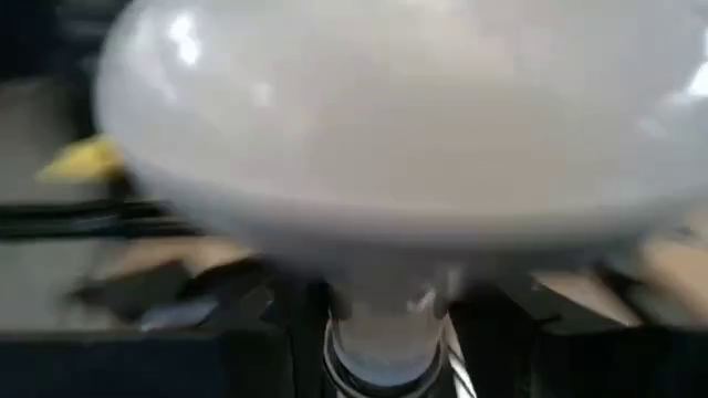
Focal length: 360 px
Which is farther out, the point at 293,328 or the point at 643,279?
The point at 643,279, I'd say.

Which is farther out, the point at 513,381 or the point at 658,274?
The point at 658,274, I'd say.

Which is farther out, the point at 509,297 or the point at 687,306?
The point at 687,306, I'd say.

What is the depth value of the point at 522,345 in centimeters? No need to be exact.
Its depth is about 6 cm.

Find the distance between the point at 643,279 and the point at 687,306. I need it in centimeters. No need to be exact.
Looks like 6 cm.

